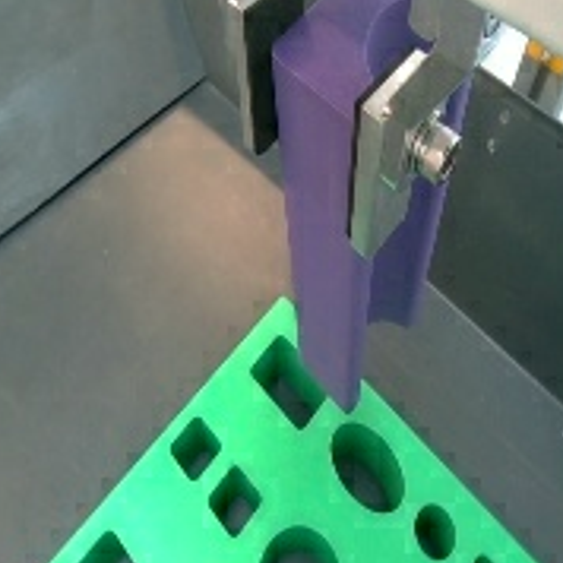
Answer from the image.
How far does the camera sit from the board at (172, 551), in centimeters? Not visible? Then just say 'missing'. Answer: 31.2 cm
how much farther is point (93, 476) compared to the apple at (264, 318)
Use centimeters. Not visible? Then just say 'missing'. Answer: missing
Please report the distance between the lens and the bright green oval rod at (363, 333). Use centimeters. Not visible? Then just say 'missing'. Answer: missing
